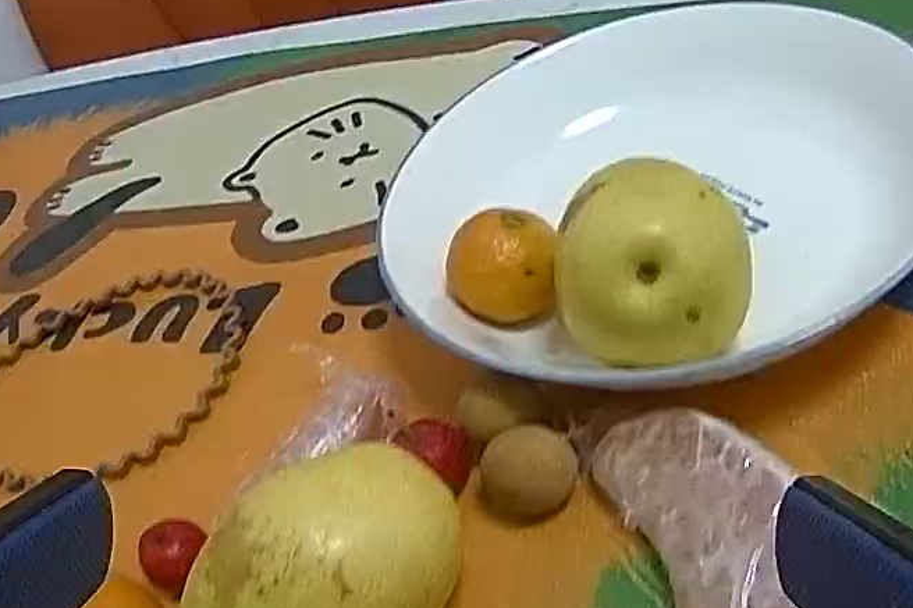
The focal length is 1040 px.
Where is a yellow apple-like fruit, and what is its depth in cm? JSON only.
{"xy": [653, 251], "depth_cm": 27.5}
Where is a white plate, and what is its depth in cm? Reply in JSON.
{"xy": [838, 138], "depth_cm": 36.5}
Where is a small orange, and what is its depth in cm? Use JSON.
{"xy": [505, 251], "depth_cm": 33.7}
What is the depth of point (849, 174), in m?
0.35
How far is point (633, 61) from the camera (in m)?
0.42
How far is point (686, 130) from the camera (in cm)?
40.4
